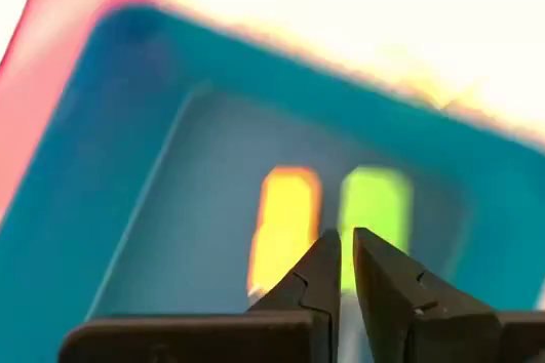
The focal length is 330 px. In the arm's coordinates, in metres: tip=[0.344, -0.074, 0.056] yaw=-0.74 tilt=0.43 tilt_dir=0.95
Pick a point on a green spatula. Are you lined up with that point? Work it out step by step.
Green spatula: pixel (376, 203)
Where the gripper would land: (338, 227)
Error right in the image ≈ 0.020 m
Error up in the image ≈ 0.013 m
Image right, in the arm's axes = (cos(yaw), sin(yaw)) = (cos(-0.74), sin(-0.74)) = (0.738, -0.674)
Image up, in the arm's axes = (-sin(yaw), cos(yaw)) = (0.674, 0.738)
Move = error right * image right + error up * image up = 0.020 * (0.738, -0.674) + 0.013 * (0.674, 0.738) = (0.024, -0.004) m
Target = tip + move = (0.344, -0.074) + (0.024, -0.004) = (0.368, -0.078) m
Distance to move = sqrt(0.024^2 + (-0.004)^2) = 0.024 m
Lined up (within 0.02 m)? 0.024 >= 0.02, so no
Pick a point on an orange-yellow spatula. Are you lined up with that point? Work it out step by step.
Orange-yellow spatula: pixel (283, 225)
Where the gripper would land: (338, 227)
Error right in the image ≈ -0.028 m
Error up in the image ≈ 0.002 m
Image right, in the arm's axes = (cos(yaw), sin(yaw)) = (cos(-0.74), sin(-0.74)) = (0.738, -0.674)
Image up, in the arm's axes = (-sin(yaw), cos(yaw)) = (0.674, 0.738)
Move = error right * image right + error up * image up = -0.028 * (0.738, -0.674) + 0.002 * (0.674, 0.738) = (-0.019, 0.020) m
Target = tip + move = (0.344, -0.074) + (-0.019, 0.020) = (0.325, -0.054) m
Distance to move = sqrt((-0.019)^2 + 0.020^2) = 0.028 m
Lined up (within 0.02 m)? 0.028 >= 0.02, so no
